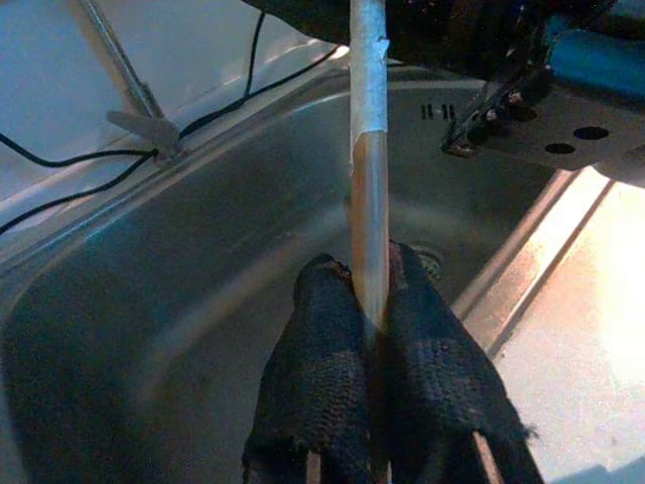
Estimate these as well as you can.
Given the spot at [531, 342] and the spot at [50, 293], the farther one from the lens is the spot at [50, 293].
Comparing the spot at [152, 387] and the spot at [429, 205], the smaller distance from the camera belongs to the spot at [152, 387].
Taking depth into account, the spot at [152, 387] and the spot at [106, 238] are 164 mm apart.
Of the spot at [106, 238] and the spot at [575, 363], the shallower in depth is the spot at [575, 363].
The z-distance from the camera to the spot at [8, 39] is 386 mm.
The Euclidean distance from the spot at [531, 342] to the spot at [575, 363] measures 17 mm.
The spot at [429, 205] and the spot at [50, 293] are 429 mm apart.
